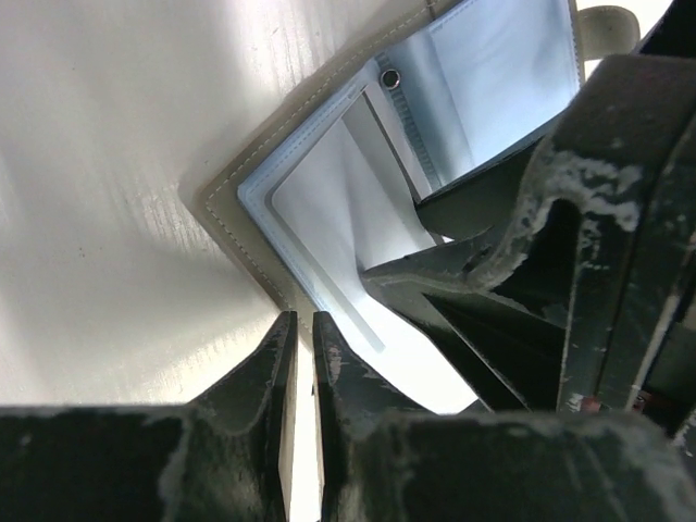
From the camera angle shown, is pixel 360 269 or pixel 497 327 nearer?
pixel 497 327

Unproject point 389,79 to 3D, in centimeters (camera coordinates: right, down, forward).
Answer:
(1.3, -5.9, 15.3)

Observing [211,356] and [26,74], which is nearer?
[26,74]

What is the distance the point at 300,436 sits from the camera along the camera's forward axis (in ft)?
0.589

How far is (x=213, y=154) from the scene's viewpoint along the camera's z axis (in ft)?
0.432

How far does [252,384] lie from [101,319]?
6.1 centimetres

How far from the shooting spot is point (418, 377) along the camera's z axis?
0.208m

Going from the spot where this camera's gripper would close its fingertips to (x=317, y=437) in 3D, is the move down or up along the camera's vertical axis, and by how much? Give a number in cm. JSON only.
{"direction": "down", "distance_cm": 5.1}

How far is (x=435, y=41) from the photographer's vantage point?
15.3cm

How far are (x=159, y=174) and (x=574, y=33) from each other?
16.0 centimetres

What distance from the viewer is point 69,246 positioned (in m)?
0.113

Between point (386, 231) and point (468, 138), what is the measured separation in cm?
4.5

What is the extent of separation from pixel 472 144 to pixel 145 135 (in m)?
0.113

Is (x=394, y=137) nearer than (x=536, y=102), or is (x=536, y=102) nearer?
(x=394, y=137)

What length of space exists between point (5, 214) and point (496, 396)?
13.4cm

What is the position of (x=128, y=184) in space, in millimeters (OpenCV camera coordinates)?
(-58, -20, 119)

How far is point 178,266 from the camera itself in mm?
133

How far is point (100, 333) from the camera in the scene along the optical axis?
123mm

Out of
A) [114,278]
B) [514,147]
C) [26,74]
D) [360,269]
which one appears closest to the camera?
[26,74]

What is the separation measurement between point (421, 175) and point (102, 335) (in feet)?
0.383

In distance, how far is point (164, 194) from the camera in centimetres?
12.5

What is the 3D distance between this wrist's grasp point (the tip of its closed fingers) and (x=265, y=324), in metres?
0.016

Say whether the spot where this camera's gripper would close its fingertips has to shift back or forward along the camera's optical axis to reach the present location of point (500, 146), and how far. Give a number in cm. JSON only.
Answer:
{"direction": "forward", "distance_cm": 3.1}

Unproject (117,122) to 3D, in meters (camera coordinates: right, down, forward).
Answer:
(-0.058, -0.035, 0.114)

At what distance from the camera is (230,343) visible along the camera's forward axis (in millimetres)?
149

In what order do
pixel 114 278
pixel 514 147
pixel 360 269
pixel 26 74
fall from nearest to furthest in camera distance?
pixel 26 74 < pixel 114 278 < pixel 514 147 < pixel 360 269

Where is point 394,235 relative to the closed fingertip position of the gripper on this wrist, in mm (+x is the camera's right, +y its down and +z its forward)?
(30, -28, 22)
